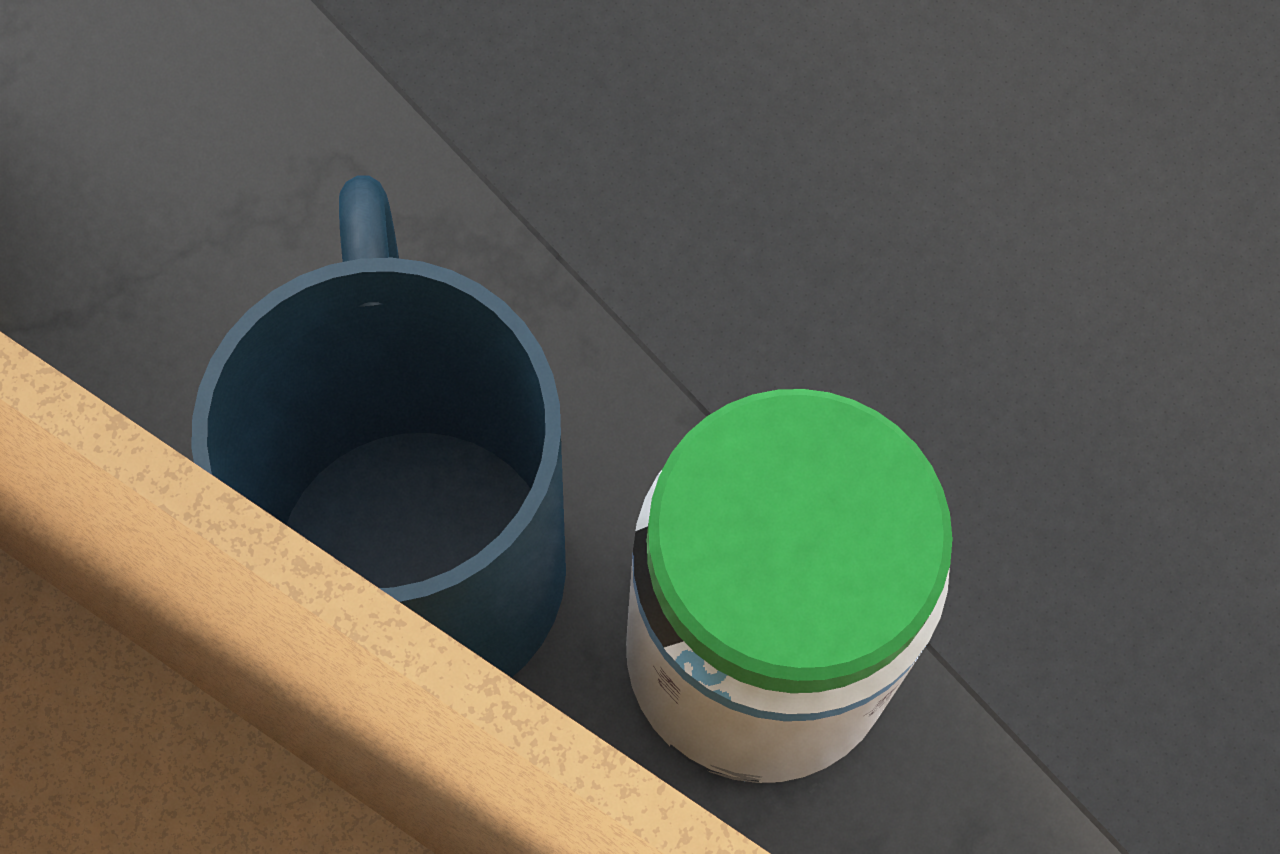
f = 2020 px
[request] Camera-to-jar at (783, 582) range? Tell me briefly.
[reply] Around 38.2 centimetres.
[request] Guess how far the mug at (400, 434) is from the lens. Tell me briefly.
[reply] It's 49.5 centimetres away.
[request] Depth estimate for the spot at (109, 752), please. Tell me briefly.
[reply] Roughly 46.8 centimetres from the viewpoint.
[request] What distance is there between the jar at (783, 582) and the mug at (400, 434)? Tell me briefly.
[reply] The distance is about 14.5 centimetres.
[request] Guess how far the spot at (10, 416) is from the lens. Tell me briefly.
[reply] Maybe 27.6 centimetres.
